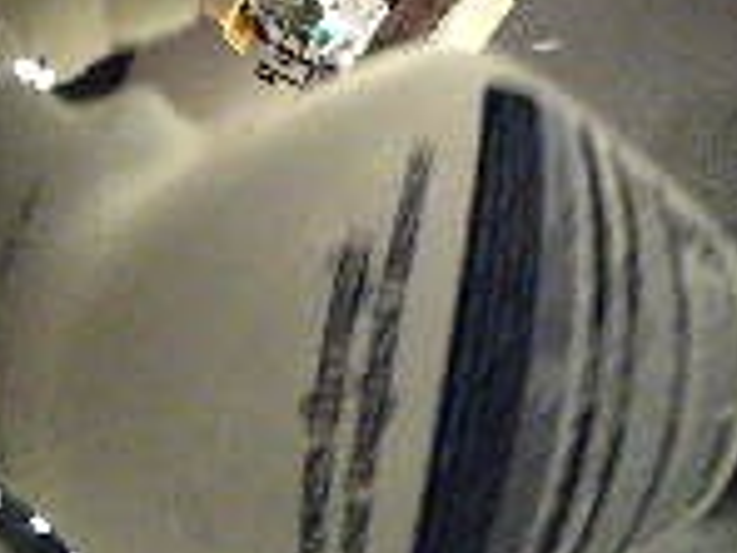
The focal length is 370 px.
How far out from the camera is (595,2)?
0.238 m

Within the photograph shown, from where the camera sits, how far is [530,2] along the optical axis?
0.355 m

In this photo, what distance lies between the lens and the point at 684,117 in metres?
0.129

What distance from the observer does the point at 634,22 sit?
18.5 centimetres

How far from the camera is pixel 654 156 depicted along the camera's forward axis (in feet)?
0.460
